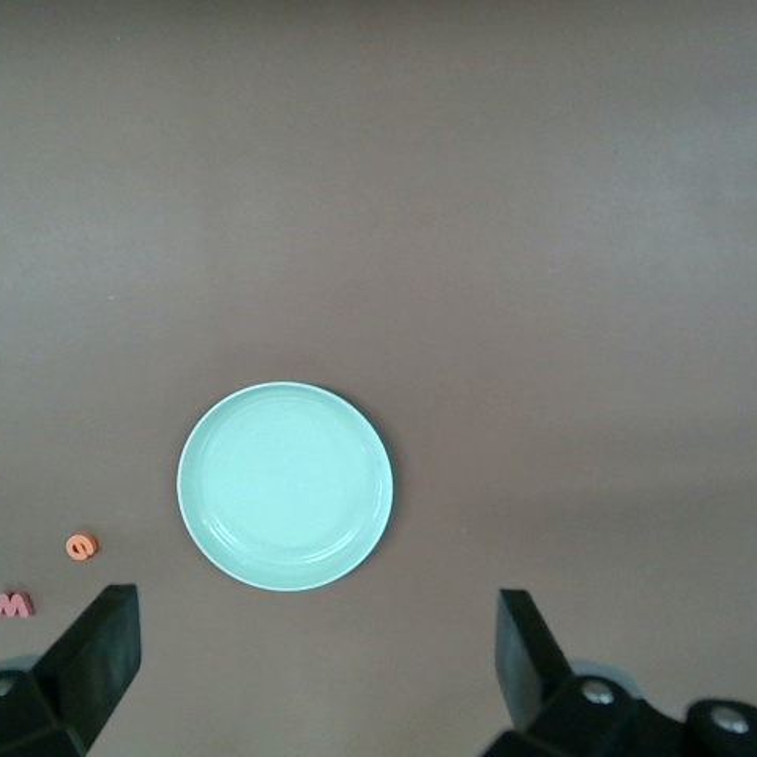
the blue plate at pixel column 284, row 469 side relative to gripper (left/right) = Left.
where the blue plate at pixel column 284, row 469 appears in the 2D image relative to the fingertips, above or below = Above.
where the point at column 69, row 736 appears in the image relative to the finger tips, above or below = Below.
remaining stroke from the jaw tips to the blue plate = 410 millimeters.
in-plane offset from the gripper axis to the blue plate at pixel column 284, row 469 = Left: 60 millimeters, down: 72 millimeters.
